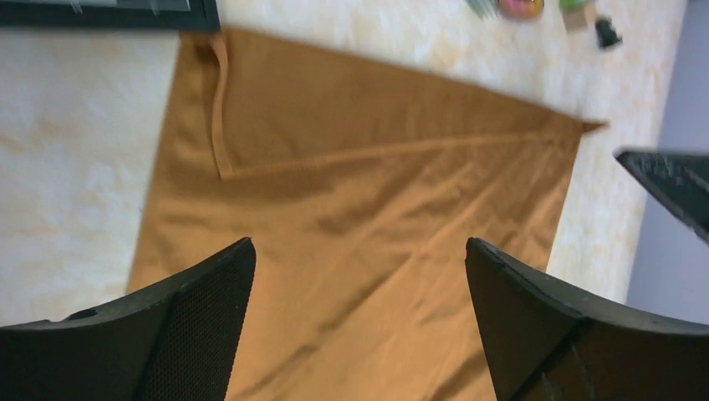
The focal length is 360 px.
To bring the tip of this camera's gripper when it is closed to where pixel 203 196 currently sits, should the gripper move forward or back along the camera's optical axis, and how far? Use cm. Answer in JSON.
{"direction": "forward", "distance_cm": 9.5}

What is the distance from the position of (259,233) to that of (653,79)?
2.231ft

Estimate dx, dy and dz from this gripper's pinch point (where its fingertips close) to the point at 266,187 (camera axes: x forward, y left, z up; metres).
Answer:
(0.118, 0.070, 0.029)

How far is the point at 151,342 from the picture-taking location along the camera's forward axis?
7.5 centimetres

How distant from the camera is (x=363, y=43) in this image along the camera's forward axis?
29.2 cm

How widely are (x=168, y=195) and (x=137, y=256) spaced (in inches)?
1.70

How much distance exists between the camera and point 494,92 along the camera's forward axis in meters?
0.385

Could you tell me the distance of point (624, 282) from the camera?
65.1 centimetres

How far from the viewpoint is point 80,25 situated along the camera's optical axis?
18.4cm

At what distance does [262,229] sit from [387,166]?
0.403ft

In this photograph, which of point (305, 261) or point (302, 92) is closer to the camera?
point (302, 92)

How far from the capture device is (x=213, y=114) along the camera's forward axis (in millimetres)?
240

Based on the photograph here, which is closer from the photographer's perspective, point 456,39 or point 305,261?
point 305,261

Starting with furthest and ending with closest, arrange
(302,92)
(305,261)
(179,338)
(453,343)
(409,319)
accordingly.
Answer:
(453,343)
(409,319)
(305,261)
(302,92)
(179,338)

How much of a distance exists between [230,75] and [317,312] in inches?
7.77

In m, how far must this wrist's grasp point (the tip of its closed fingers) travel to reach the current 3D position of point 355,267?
0.178

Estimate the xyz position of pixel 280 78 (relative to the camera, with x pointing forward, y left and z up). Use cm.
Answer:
(26.1, 5.8, 8.9)

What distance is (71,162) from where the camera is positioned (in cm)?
20.4

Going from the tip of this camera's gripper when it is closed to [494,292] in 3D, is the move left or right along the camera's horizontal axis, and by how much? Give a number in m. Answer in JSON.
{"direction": "right", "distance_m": 0.043}

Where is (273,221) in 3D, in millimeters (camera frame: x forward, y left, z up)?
(275, 66, -16)

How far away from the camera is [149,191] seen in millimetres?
227

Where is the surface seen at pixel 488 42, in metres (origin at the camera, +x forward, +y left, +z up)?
(0.369, -0.132, 0.163)

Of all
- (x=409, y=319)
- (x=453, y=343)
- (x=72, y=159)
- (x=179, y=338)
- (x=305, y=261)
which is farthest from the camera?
(x=453, y=343)

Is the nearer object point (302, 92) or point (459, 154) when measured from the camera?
point (302, 92)

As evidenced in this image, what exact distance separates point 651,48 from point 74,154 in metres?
0.754

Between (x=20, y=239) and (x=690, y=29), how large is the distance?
0.965m

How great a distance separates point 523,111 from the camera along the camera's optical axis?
0.417 m
